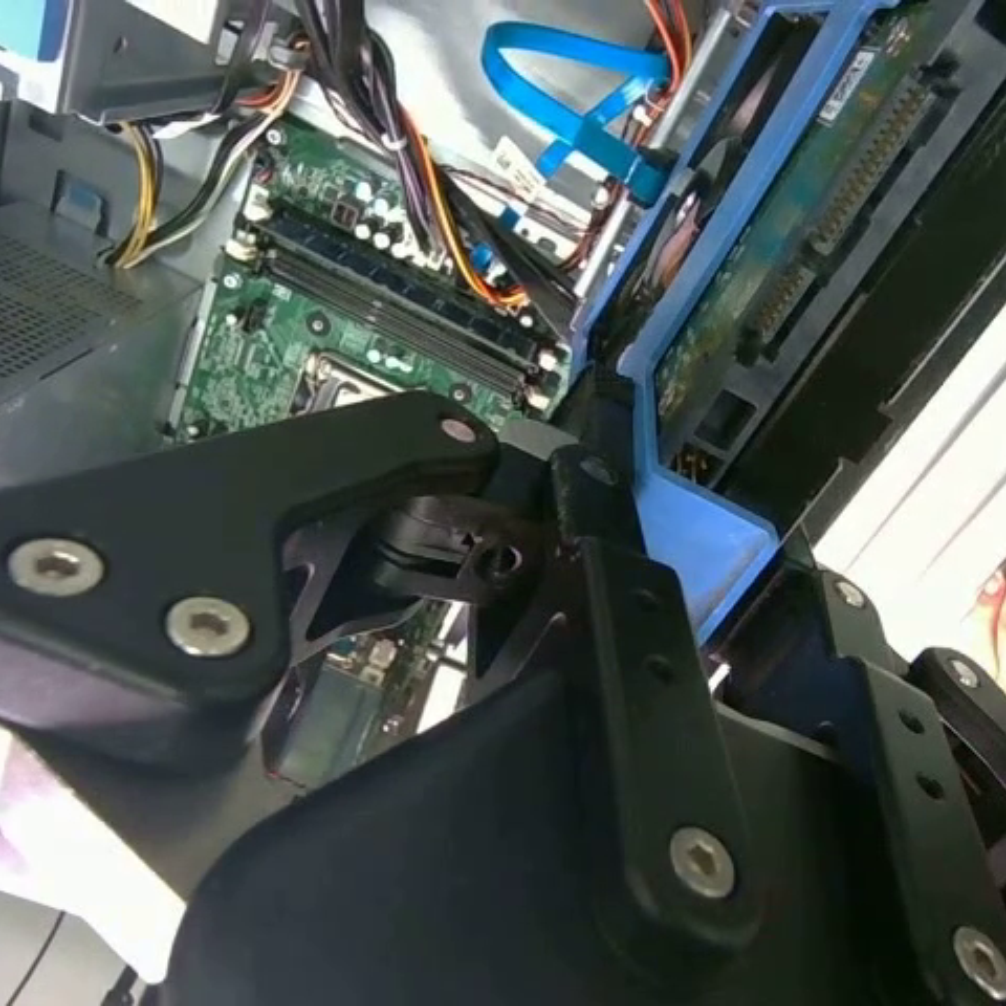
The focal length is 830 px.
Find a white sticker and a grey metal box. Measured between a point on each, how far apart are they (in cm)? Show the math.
White sticker: at (514, 166), depth: about 32.6 cm
Grey metal box: at (68, 344), depth: about 32.1 cm
Offset across the image: about 18.8 cm
Depth offset = 32.6 - 32.1 = 0.5 cm
Distance = sqrt(offset across the image^2 + depth offset^2) = sqrt(18.8^2 + 0.5^2) = 18.8 cm
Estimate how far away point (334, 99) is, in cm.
35.3
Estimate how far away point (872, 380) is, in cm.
12.1
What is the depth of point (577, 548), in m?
0.099
